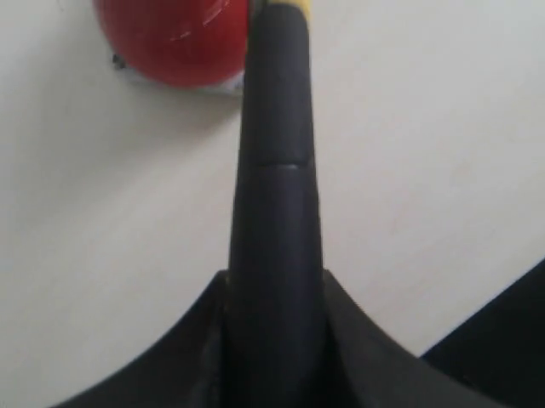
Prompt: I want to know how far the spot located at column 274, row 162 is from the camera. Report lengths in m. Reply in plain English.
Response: Somewhere near 0.092 m.

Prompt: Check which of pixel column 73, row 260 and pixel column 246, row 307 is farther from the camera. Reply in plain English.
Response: My answer is pixel column 73, row 260.

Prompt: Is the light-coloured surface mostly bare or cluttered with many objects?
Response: Mostly bare

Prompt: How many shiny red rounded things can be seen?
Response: Just one

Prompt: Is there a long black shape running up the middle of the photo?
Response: Yes, a long black shape runs up the middle.

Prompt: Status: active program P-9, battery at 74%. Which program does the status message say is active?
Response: The active program is P-9.

